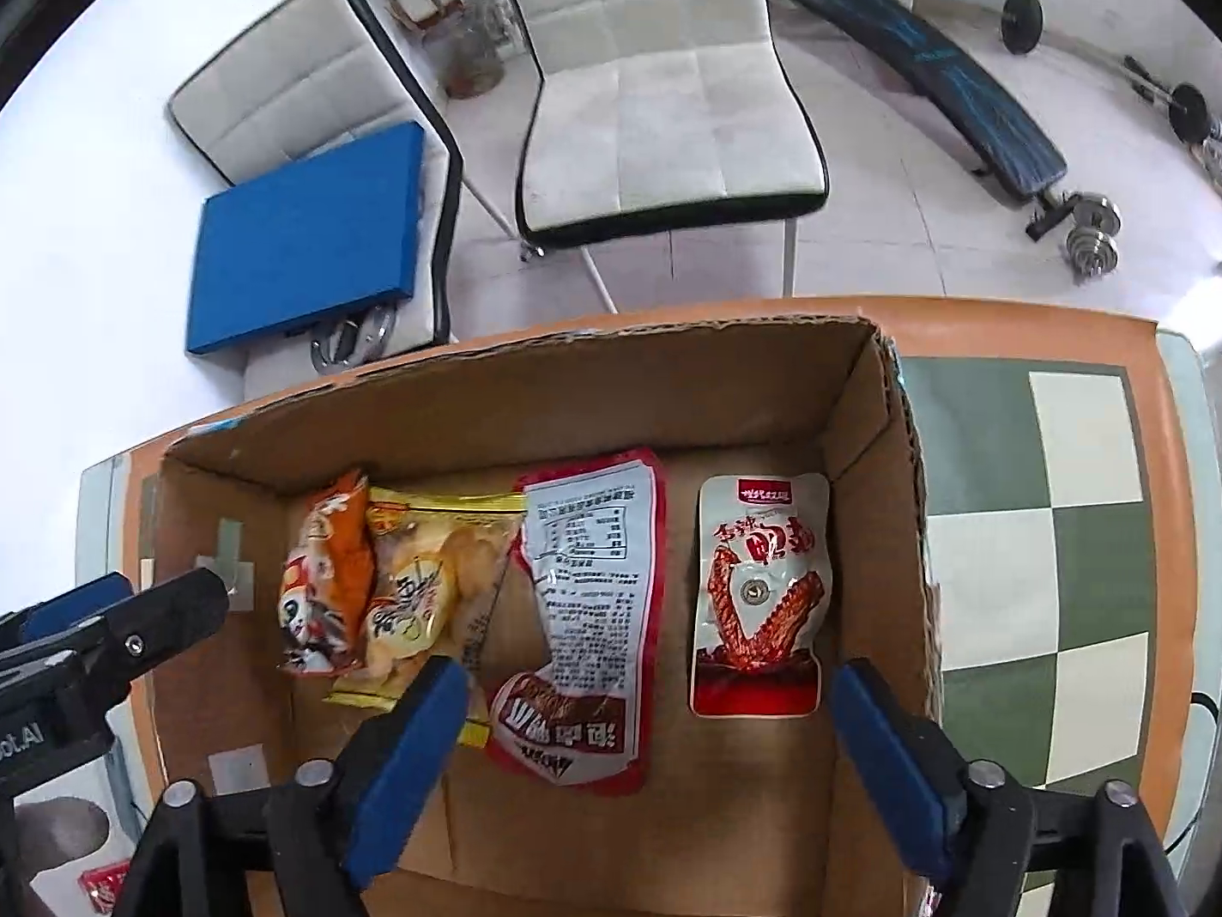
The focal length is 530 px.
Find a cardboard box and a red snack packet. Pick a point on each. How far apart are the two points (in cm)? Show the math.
Cardboard box: at (744, 892), depth ≈ 20.4 cm
Red snack packet: at (763, 528), depth ≈ 20.9 cm
Gap in the image plane ≈ 17.4 cm
Depth gap = 20.9 - 20.4 = 0.5 cm
Straight-line distance = √(gap in the image plane² + depth gap²) = √(17.4² + 0.5²) = 17.4 cm
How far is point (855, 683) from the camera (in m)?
0.10
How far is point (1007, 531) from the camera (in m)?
0.22
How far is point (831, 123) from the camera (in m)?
0.99
